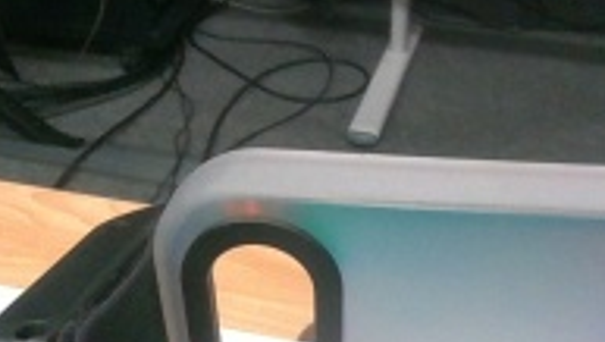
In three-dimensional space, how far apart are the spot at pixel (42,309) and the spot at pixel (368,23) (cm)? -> Approx. 186.8 cm
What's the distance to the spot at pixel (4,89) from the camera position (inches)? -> Approx. 61.5 in
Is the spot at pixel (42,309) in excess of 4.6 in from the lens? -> No
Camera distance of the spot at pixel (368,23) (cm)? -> Approx. 188.1 cm
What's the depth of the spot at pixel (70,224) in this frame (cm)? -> Approx. 45.5 cm
